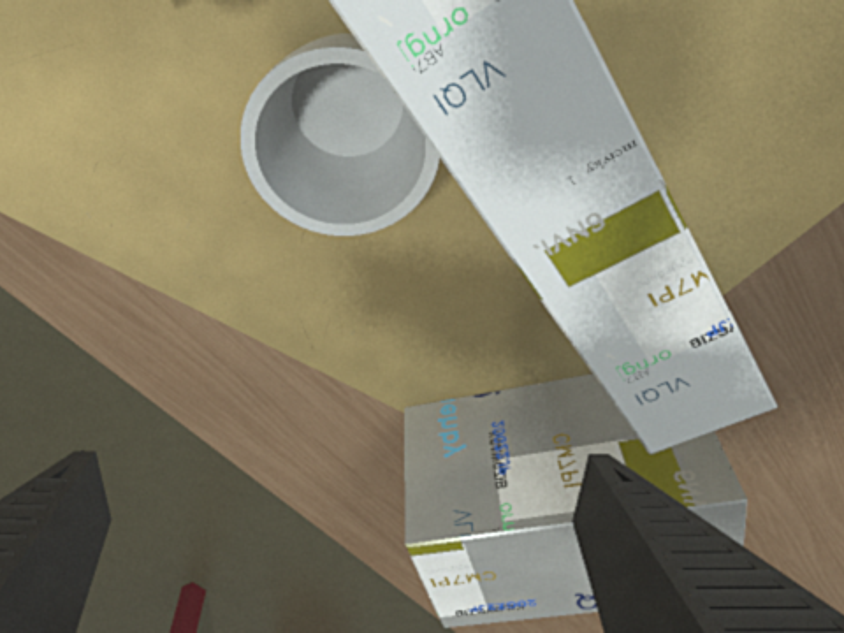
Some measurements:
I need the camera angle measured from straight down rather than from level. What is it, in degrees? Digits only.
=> 39
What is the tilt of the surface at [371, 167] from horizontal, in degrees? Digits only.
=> 77
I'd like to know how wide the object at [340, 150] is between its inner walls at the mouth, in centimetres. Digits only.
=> 5.3
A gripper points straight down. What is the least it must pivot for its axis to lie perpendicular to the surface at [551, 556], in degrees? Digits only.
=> 0
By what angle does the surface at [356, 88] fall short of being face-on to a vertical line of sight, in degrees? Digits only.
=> 0
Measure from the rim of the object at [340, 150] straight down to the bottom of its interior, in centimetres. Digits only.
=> 3.7
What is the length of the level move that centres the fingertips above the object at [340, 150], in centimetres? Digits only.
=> 1.2
